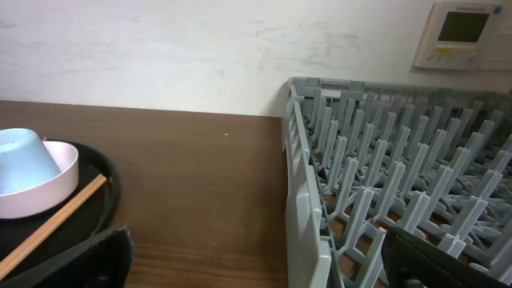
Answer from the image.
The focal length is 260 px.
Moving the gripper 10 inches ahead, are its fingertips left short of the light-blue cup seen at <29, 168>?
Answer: no
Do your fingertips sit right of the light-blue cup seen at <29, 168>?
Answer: yes
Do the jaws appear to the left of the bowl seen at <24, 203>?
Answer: no
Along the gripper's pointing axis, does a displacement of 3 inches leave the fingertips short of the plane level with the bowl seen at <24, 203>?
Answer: yes
